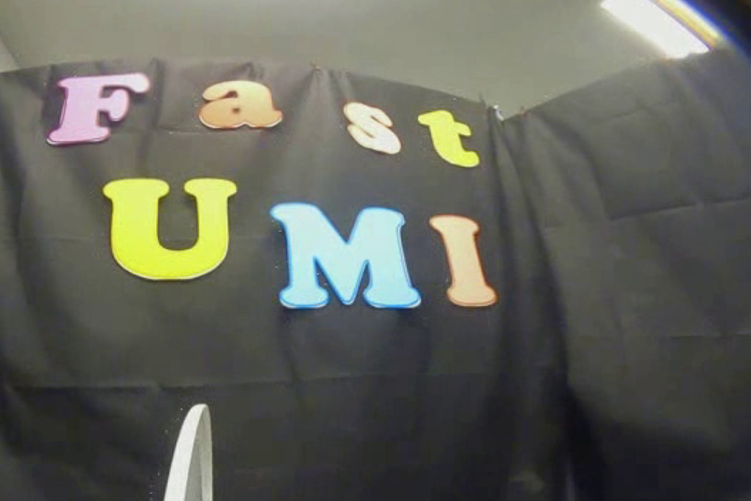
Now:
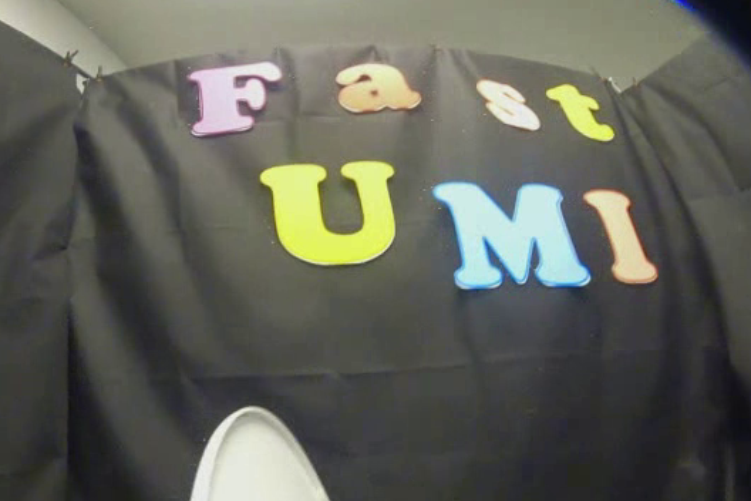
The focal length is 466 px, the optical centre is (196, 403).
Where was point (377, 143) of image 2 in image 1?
[226, 160]
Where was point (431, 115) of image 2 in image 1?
[288, 135]
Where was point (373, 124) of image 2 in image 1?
[227, 141]
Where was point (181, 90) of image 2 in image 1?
[48, 96]
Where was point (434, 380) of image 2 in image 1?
[251, 395]
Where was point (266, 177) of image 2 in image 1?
[109, 189]
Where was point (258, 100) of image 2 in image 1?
[119, 111]
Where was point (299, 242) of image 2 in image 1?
[131, 256]
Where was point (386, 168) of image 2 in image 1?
[229, 186]
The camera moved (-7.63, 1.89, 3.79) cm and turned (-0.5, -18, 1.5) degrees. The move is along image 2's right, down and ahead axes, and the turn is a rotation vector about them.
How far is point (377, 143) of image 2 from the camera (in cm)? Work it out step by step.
Same point in image 1: (226, 160)
Lens distortion: too large to triangulate
Depth by eye: about 93.6 cm
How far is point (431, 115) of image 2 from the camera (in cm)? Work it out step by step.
Same point in image 1: (288, 135)
Lens distortion: too large to triangulate
Depth by eye: about 89.0 cm
